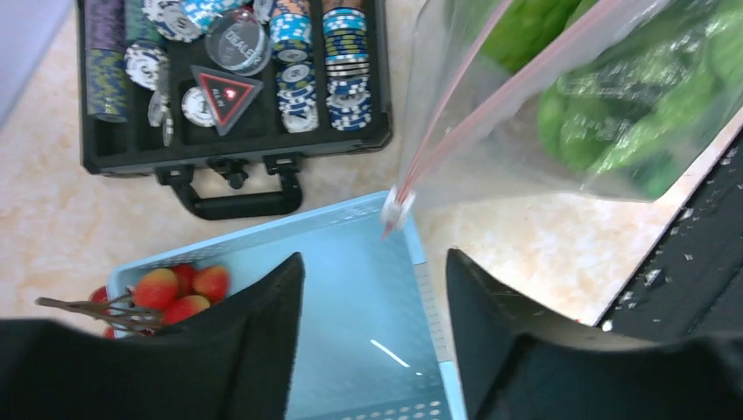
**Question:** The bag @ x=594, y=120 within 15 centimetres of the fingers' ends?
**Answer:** Yes

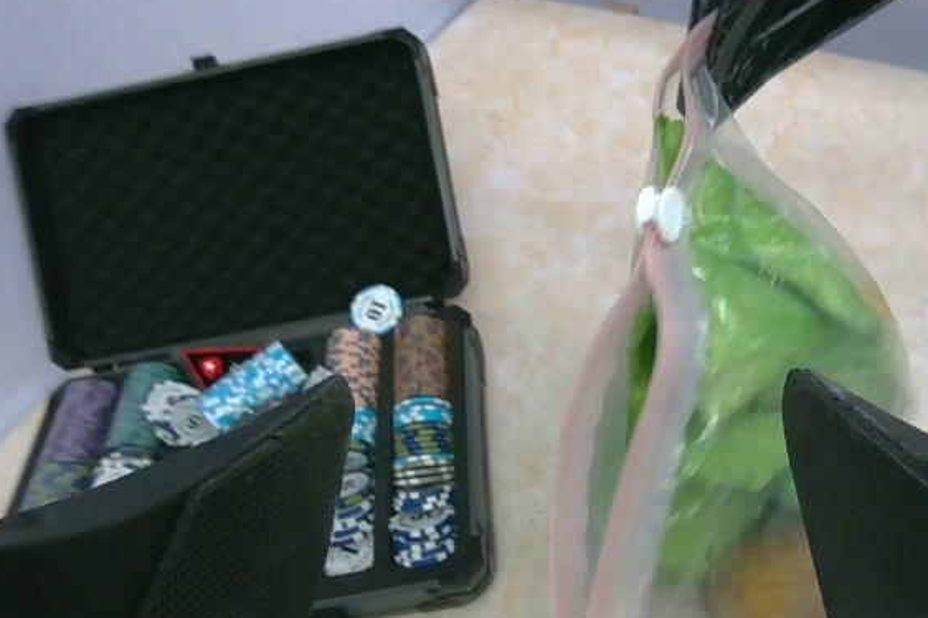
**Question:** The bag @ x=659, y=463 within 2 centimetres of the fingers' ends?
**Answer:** No

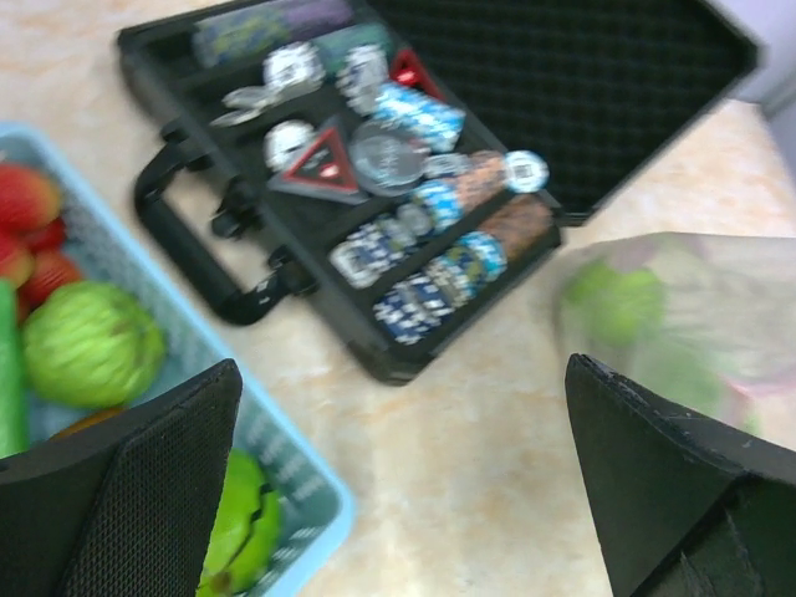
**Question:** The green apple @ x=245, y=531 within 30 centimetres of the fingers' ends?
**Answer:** Yes

